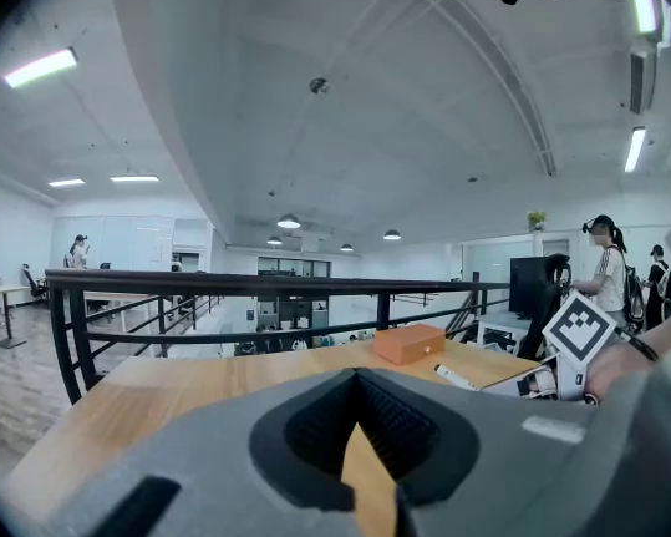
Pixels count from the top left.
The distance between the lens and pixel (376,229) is 706.1 cm.
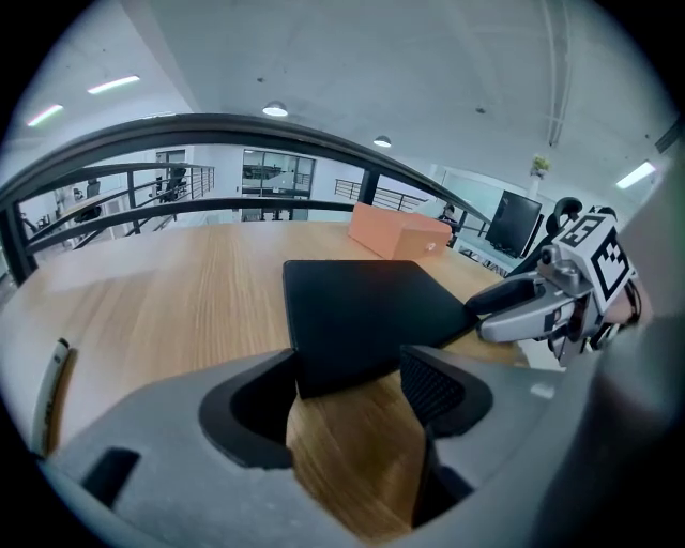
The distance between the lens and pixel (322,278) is 14.6 cm.
